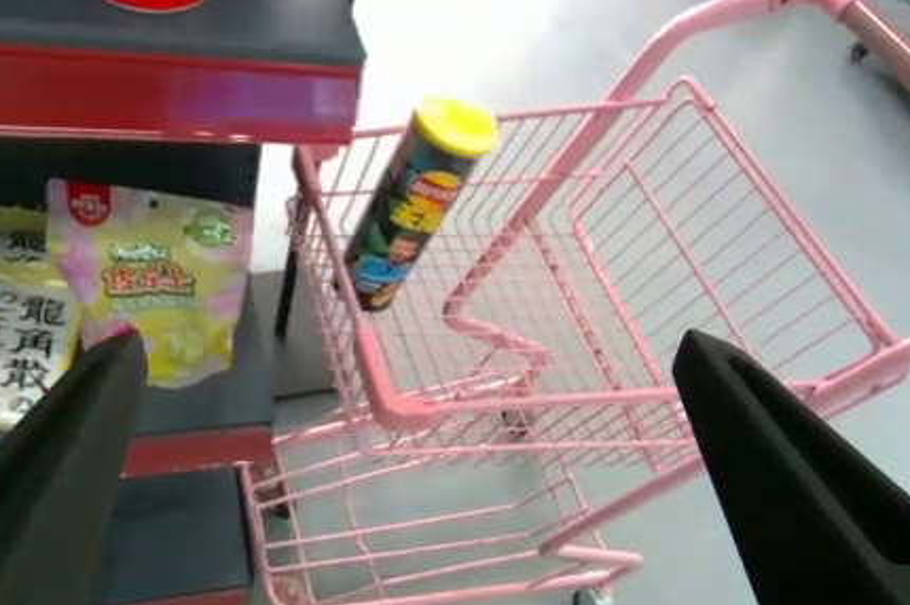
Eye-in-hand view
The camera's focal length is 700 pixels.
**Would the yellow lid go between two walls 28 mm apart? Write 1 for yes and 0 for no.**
0

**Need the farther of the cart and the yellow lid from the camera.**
cart

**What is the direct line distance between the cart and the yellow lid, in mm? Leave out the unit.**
1344

